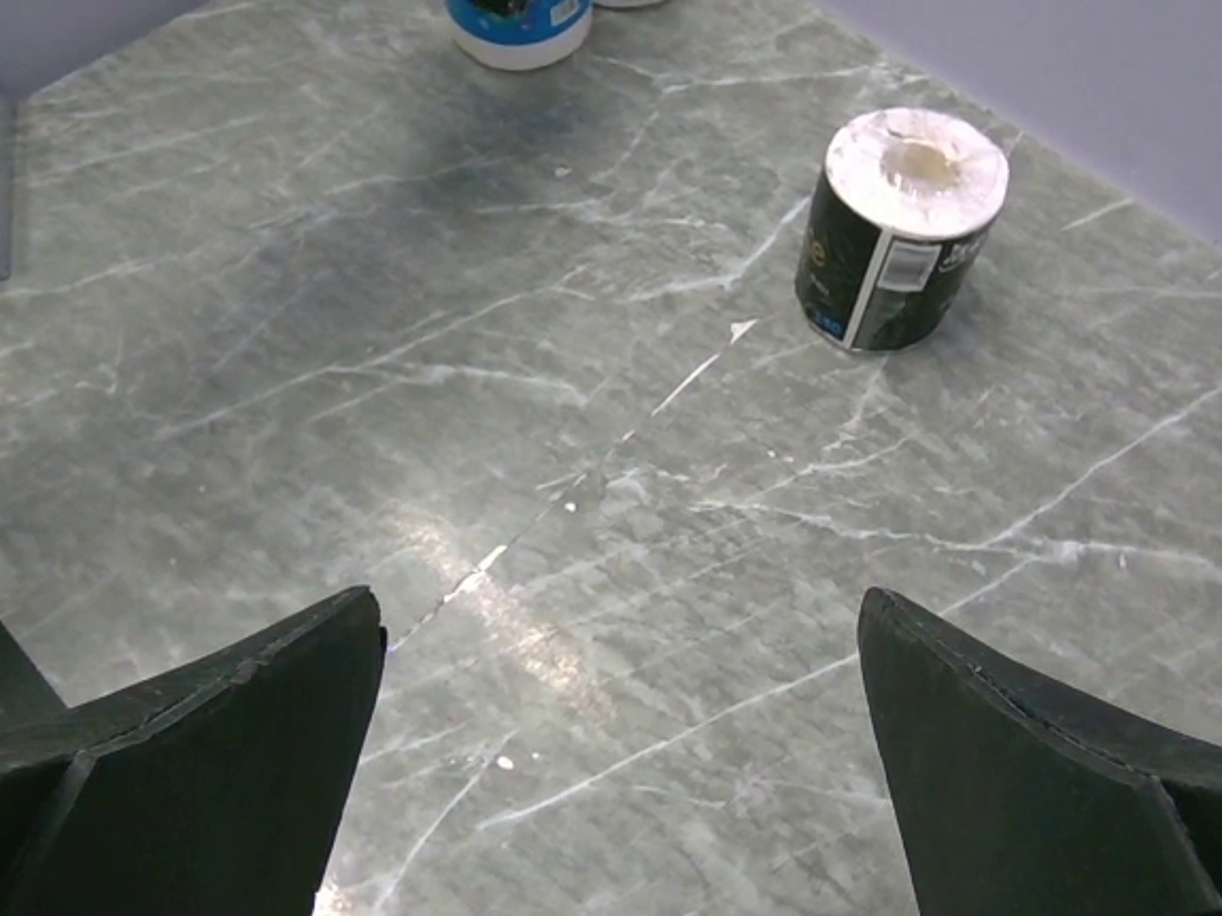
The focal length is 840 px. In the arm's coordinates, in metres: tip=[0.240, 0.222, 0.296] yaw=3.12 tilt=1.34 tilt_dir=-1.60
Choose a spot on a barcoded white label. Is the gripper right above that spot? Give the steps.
Barcoded white label: at (908, 270)
Going straight down, the gripper lands at: (629, 808)
Gap right in the image ≈ 0.148 m
Gap up in the image ≈ 0.270 m
Image right, in the arm's axes = (cos(yaw), sin(yaw)) = (cos(3.12), sin(3.12)) = (-1.000, 0.022)
Image up, in the arm's axes = (-sin(yaw), cos(yaw)) = (-0.022, -1.000)
Move = gap right × image right + gap up × image up = 0.148 × (-1.000, 0.022) + 0.270 × (-0.022, -1.000) = (-0.154, -0.267) m
Target = tip + move = (0.240, 0.222) + (-0.154, -0.267) = (0.086, -0.045) m
Distance to move = √((-0.154)² + (-0.267)²) = 0.308 m
Lined up (within 0.02 m)? 0.308 ≥ 0.02, so no
